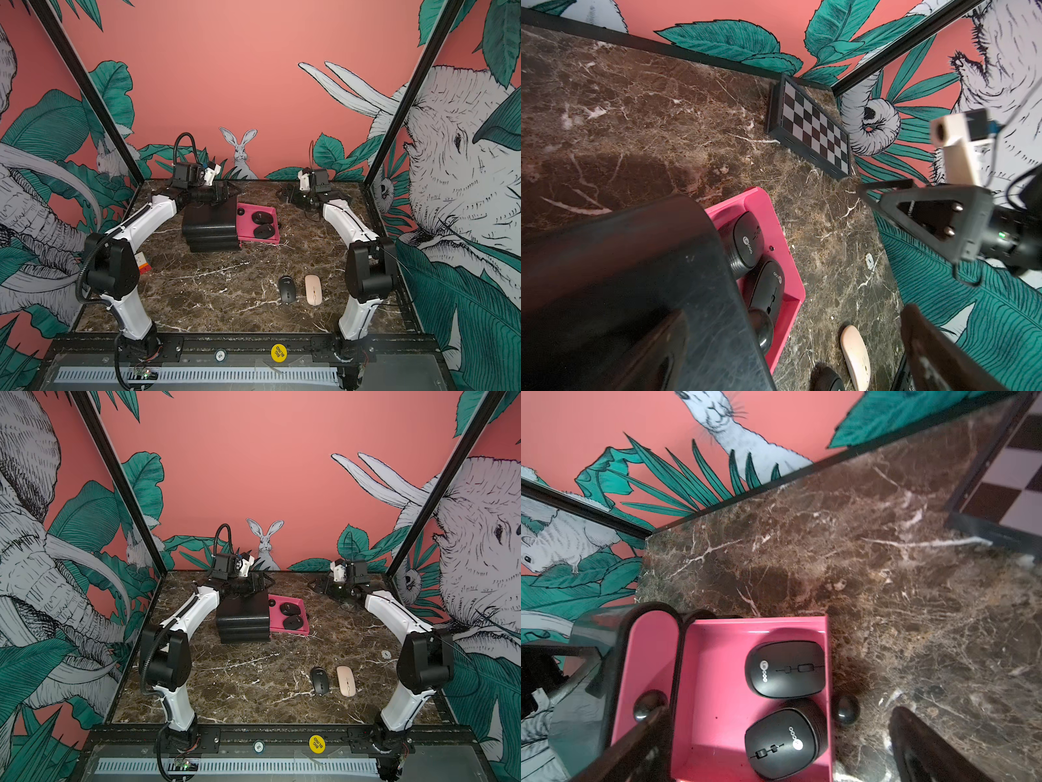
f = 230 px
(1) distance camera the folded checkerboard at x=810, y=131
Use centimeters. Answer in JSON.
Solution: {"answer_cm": 48.4}
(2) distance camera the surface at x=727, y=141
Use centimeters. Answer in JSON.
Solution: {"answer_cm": 37.7}
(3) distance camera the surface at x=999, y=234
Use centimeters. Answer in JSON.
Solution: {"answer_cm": 21.2}
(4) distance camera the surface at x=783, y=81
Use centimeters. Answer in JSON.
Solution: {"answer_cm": 45.7}
